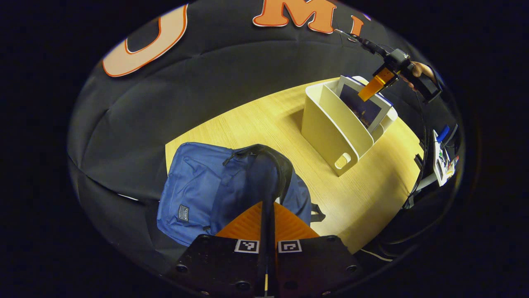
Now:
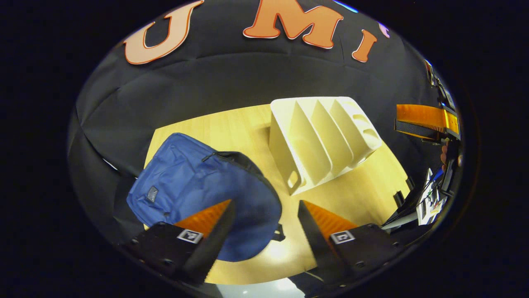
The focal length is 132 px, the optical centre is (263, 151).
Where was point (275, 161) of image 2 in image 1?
[312, 146]
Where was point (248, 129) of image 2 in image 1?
[272, 120]
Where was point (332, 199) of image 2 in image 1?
[371, 172]
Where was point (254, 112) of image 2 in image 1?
[270, 102]
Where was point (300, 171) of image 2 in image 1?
[357, 153]
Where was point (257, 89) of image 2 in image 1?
[269, 79]
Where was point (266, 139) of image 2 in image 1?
[296, 126]
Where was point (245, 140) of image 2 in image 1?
[274, 132]
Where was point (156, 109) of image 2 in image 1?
[161, 121]
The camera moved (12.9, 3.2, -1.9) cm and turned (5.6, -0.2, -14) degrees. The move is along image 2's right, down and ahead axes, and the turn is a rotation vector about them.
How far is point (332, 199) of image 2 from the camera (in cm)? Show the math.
Same point in image 1: (371, 172)
Lens distortion: too large to triangulate
Depth by eye ~ 35.2 cm
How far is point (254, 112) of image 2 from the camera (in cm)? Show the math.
Same point in image 1: (270, 102)
Lens distortion: too large to triangulate
Depth by eye ~ 59.6 cm
